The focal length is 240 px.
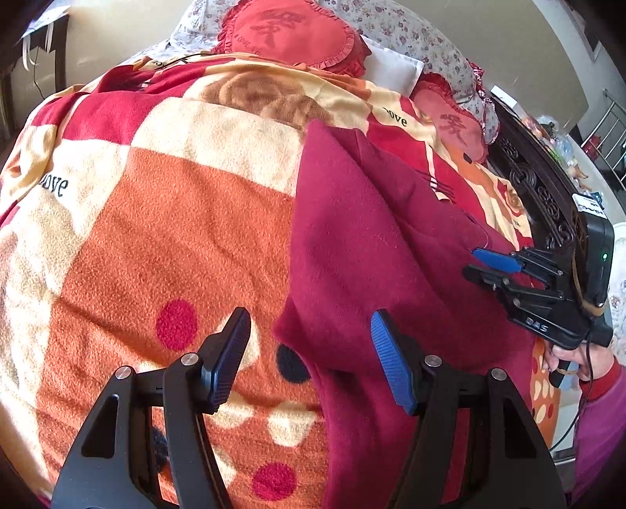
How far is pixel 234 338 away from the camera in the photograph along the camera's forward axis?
90mm

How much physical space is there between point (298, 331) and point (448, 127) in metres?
0.836

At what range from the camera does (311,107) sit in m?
0.267

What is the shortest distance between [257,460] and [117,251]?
162mm

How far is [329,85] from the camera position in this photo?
0.289m

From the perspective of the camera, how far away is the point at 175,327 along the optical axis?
12.8 centimetres

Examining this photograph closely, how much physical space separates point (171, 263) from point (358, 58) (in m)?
0.617

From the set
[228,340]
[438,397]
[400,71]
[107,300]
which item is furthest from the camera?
[400,71]

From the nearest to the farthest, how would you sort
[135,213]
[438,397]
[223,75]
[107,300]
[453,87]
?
[438,397], [107,300], [135,213], [223,75], [453,87]

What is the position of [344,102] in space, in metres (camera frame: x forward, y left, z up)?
(0.300, -0.052, 0.225)

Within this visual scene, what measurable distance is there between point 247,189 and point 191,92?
0.165m

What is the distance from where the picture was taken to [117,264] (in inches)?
4.84

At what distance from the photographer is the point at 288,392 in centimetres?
13.5

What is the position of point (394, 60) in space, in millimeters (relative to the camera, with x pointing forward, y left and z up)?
(516, -256, 589)

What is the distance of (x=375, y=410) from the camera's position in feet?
0.443

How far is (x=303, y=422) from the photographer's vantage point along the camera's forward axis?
125 millimetres

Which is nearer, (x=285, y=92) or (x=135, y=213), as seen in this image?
(x=135, y=213)

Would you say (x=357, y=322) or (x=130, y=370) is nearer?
(x=130, y=370)

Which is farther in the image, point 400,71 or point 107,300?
point 400,71

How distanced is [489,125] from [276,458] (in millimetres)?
1265

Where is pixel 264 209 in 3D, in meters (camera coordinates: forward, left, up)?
(0.174, 0.033, 0.034)

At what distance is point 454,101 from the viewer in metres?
0.685

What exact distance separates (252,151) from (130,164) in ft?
0.345
